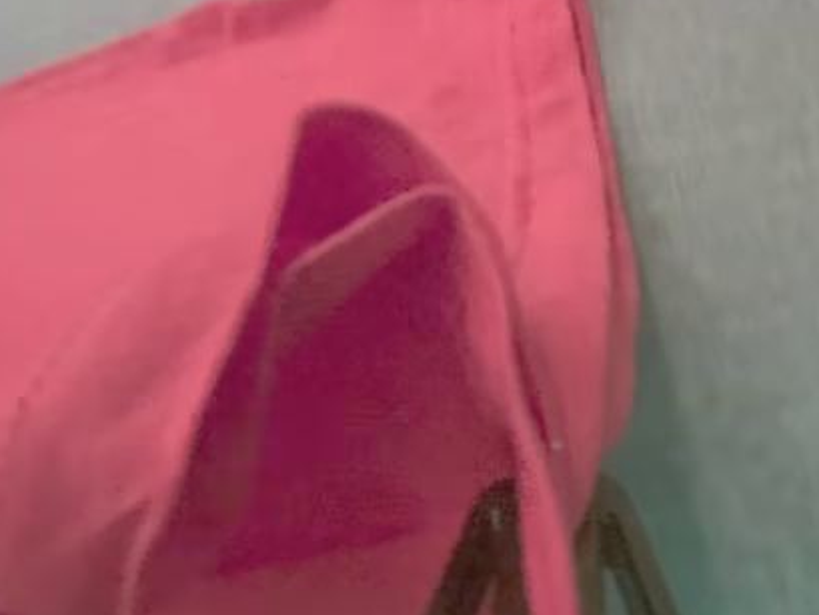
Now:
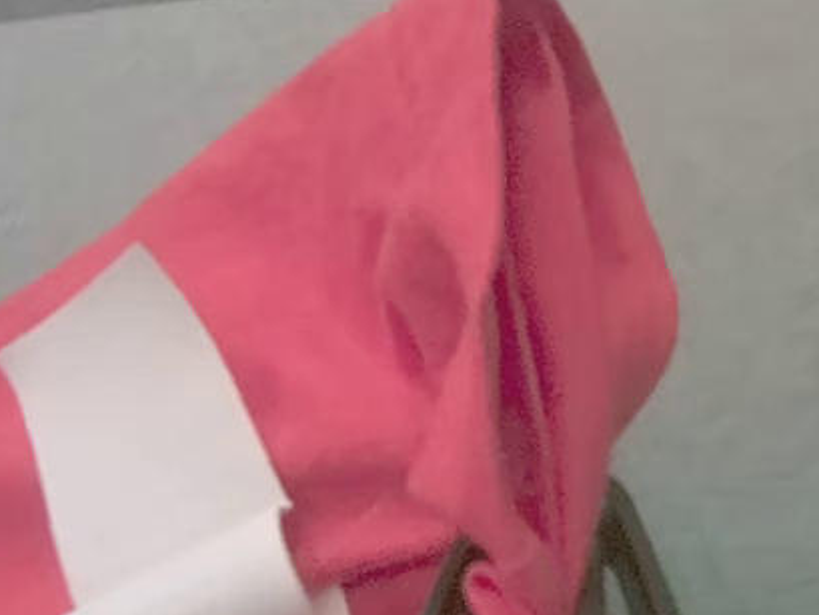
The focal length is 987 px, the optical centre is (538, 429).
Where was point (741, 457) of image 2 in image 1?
out of view
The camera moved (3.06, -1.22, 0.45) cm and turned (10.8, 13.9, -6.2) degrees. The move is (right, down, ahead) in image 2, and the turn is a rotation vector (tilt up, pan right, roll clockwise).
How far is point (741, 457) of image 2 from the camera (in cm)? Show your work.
Same point in image 1: out of view, so can't triangulate
Depth ≈ 18.3 cm
